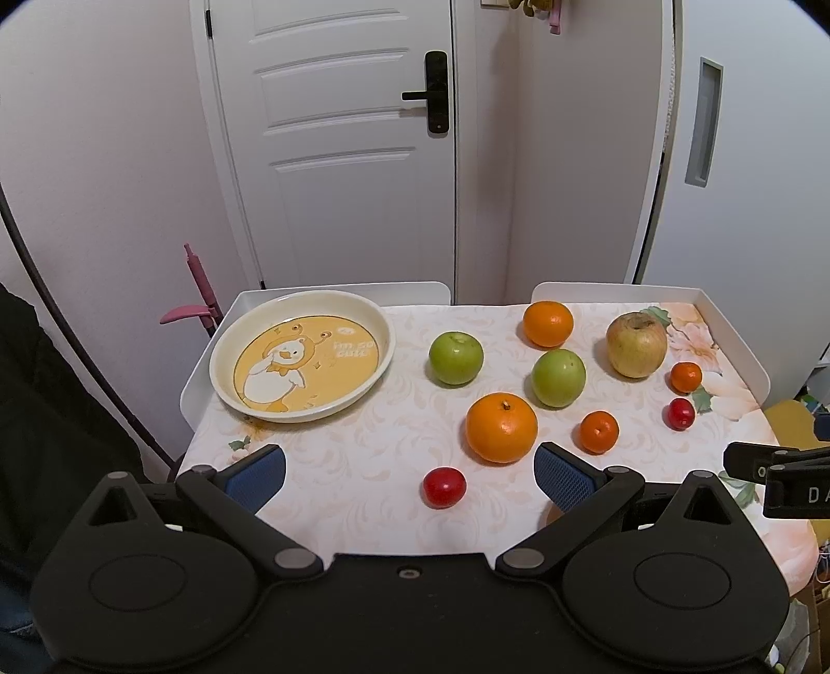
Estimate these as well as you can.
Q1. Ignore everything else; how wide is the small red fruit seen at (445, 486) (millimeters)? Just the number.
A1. 35

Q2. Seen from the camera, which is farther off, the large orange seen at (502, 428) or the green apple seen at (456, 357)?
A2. green apple

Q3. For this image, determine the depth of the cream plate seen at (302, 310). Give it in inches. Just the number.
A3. 18.3

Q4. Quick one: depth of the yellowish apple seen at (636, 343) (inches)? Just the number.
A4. 13.5

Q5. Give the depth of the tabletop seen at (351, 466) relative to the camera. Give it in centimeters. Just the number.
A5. 31.8

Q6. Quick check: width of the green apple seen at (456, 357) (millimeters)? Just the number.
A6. 53

